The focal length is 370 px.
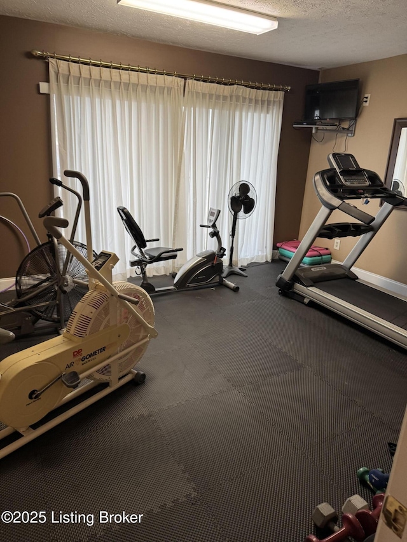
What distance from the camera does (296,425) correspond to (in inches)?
85.9

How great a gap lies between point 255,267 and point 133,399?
3.04 metres

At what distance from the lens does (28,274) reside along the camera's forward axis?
290 centimetres

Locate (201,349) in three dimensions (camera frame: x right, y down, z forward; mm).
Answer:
(-18, 626, 2971)

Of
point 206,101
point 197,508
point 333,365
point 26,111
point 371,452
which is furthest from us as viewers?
point 206,101

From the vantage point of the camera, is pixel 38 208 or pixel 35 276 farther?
pixel 38 208

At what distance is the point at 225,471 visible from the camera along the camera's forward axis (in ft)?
6.10

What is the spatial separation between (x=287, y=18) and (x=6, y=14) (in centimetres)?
238

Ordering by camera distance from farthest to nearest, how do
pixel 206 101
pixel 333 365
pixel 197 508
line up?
pixel 206 101 → pixel 333 365 → pixel 197 508

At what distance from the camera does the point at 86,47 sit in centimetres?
358

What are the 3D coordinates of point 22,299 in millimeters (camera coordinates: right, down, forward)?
(-1402, 222, 2875)

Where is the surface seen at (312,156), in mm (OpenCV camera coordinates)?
(1530, -1606, 5203)

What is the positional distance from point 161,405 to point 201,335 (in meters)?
0.96

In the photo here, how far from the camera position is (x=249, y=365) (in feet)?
9.06

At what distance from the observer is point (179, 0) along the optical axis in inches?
104

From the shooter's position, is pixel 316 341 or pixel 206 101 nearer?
pixel 316 341

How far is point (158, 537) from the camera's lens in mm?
1534

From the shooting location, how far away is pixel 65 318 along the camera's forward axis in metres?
3.16

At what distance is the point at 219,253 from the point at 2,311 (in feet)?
7.55

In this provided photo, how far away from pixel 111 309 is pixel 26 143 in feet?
7.60

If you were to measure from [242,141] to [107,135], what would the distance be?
1.70 m

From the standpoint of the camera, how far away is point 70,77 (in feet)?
11.6

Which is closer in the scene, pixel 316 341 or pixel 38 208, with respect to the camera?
pixel 316 341
